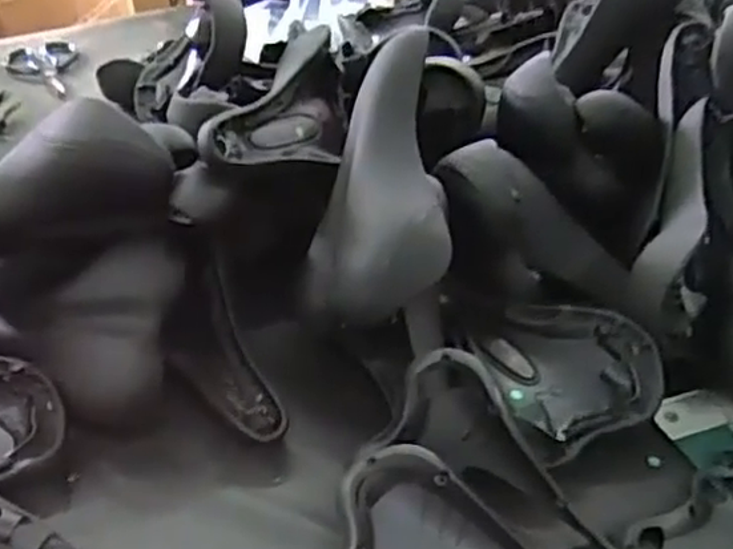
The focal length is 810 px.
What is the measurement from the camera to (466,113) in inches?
32.48

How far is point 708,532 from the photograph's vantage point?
0.592m

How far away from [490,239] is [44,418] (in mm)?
384

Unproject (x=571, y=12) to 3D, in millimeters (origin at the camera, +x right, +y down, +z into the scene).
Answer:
(226, -291, 1027)

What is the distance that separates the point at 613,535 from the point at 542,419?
96 mm

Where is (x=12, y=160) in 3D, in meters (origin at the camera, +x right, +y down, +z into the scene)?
(-0.277, -0.088, 0.622)

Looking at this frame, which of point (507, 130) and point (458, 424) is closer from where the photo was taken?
point (458, 424)

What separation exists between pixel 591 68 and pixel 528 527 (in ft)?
1.933

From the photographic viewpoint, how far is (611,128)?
2.556ft

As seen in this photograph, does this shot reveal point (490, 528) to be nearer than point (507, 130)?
Yes

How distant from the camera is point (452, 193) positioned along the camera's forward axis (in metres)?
0.692

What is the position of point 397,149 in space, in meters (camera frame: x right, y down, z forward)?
(0.020, -0.094, 0.665)

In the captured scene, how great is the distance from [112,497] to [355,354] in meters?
0.242

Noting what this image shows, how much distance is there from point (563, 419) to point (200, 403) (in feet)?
0.942

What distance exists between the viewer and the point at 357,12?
118.2 cm

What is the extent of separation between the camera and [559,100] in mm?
783

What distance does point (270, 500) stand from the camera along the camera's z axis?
0.594 meters

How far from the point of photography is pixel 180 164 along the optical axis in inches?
26.22

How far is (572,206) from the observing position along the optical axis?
0.811 metres
